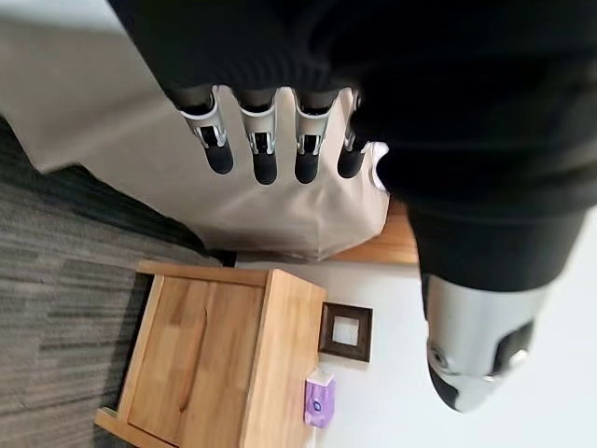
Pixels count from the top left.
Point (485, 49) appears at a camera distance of 48mm.
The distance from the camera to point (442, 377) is 114mm.
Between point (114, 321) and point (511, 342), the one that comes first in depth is point (511, 342).
